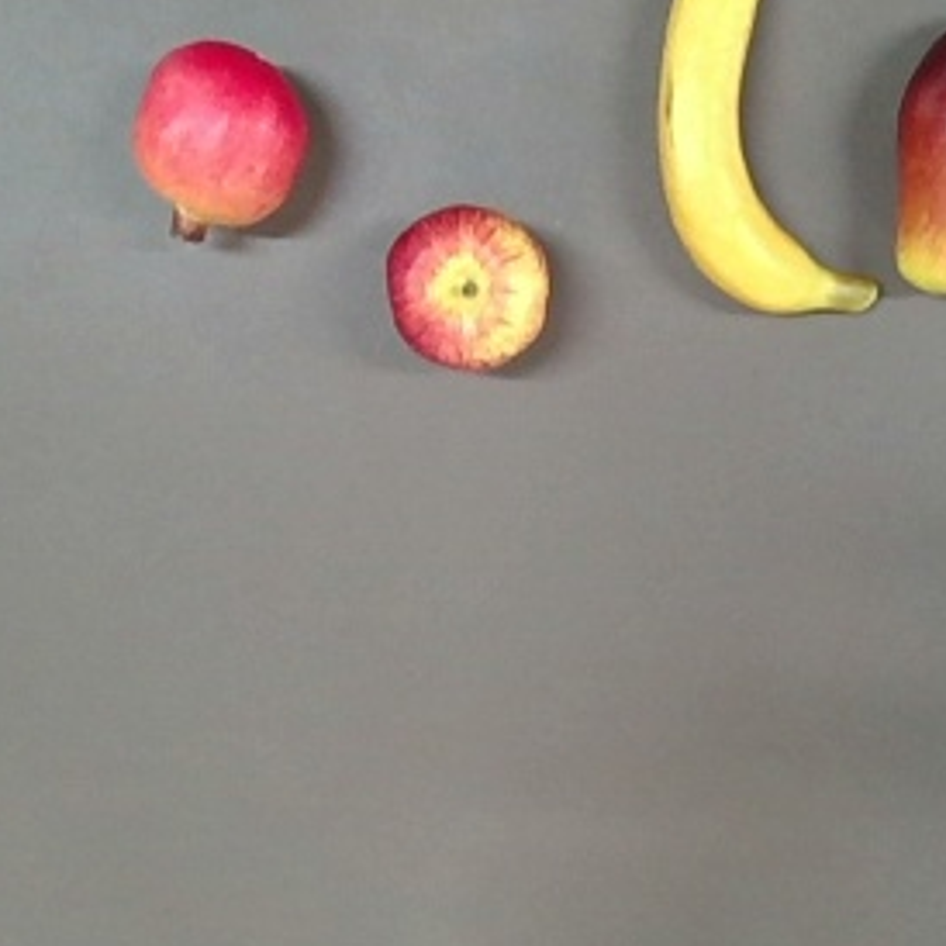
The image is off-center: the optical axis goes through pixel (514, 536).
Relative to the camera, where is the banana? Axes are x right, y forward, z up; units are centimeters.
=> (10.3, 59.2, 12.5)
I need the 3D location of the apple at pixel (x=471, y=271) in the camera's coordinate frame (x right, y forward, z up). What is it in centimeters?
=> (-1.9, 58.1, 11.5)
